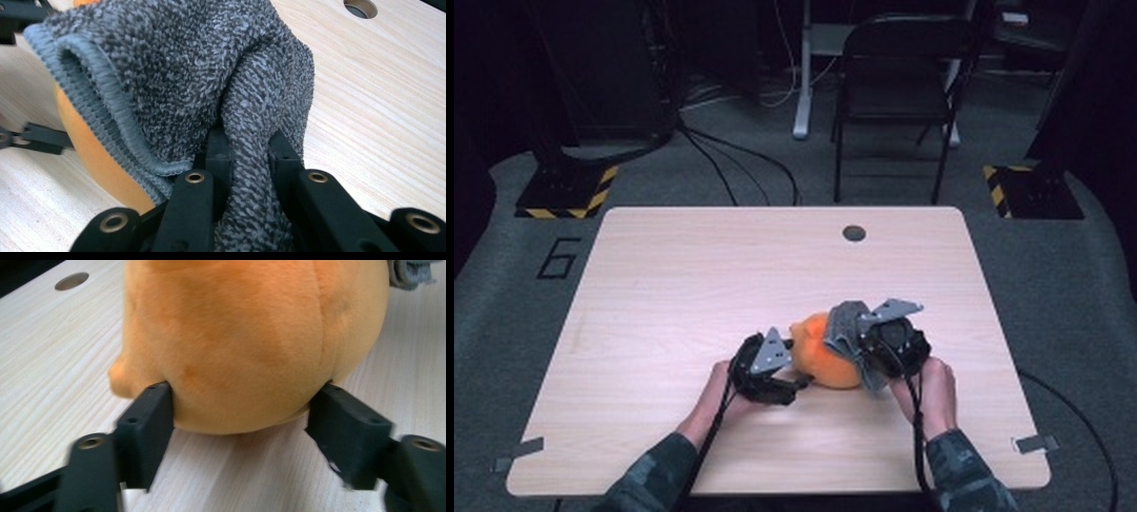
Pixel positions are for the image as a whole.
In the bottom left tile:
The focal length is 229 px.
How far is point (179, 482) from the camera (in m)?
0.130
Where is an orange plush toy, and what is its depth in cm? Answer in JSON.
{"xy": [237, 339], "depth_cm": 7.4}
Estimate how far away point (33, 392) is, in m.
0.194
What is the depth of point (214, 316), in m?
0.073
